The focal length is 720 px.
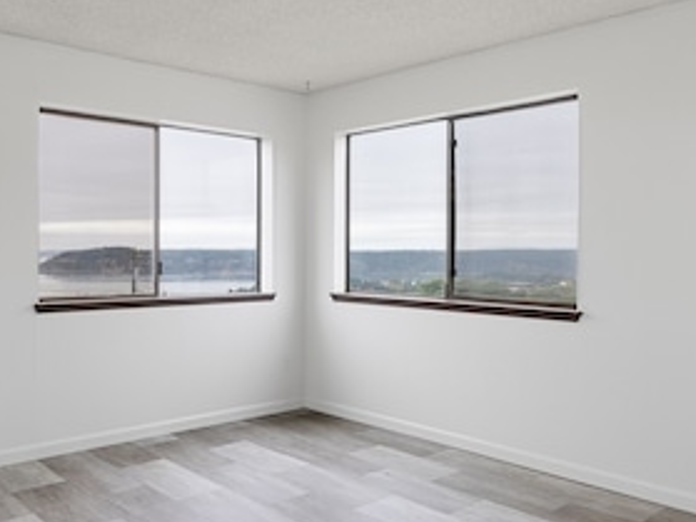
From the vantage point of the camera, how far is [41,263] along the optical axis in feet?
13.8

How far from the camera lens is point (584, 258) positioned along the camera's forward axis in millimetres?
4077

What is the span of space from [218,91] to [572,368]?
9.68 ft

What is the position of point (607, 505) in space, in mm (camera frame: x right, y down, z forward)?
(1255, 1202, 3720)

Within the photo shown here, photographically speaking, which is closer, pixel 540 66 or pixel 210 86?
pixel 540 66

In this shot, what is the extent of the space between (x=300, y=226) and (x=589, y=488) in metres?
2.76

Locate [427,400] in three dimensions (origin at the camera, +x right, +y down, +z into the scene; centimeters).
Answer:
(50, 91, 481)

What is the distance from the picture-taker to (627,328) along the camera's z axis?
3.91m

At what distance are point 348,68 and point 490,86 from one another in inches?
38.8

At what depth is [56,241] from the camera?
432 centimetres

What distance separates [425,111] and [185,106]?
5.31 feet

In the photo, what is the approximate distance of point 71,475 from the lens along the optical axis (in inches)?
150

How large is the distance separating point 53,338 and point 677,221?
137 inches

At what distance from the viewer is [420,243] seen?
16.5 feet

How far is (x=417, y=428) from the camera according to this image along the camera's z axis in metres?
4.86

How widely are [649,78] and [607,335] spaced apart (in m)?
1.34

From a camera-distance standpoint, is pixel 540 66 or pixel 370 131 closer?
pixel 540 66

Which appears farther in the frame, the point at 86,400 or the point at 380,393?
the point at 380,393

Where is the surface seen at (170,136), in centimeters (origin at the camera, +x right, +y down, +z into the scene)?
(-126, -88, 495)

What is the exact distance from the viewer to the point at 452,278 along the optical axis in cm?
484

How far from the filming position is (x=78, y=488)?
11.9 feet
